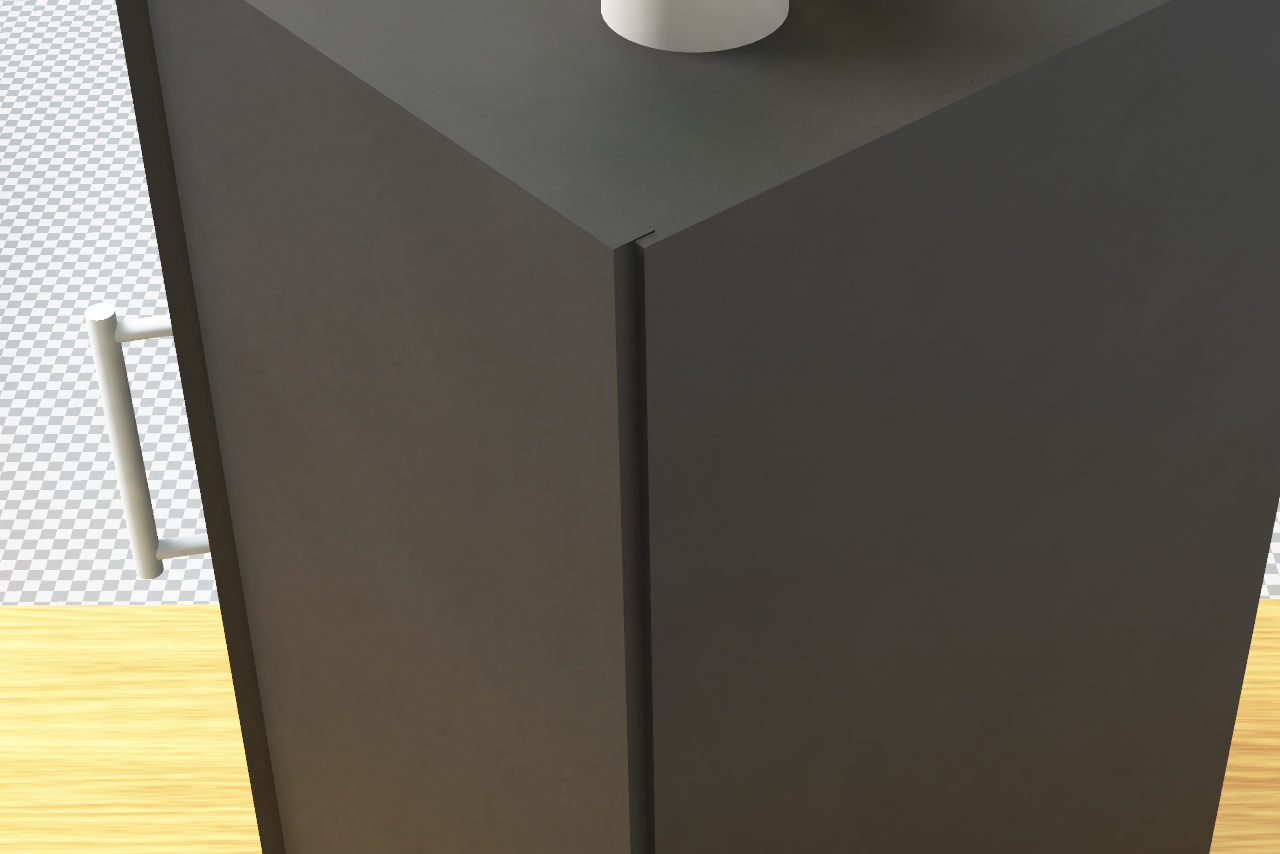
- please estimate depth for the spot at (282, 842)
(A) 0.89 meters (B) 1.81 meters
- (A) 0.89 meters
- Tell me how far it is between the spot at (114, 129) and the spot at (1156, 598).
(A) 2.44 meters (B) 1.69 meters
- (A) 2.44 meters
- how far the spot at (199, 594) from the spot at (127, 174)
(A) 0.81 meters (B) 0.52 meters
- (A) 0.81 meters
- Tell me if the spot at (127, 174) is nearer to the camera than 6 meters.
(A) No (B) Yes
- (B) Yes
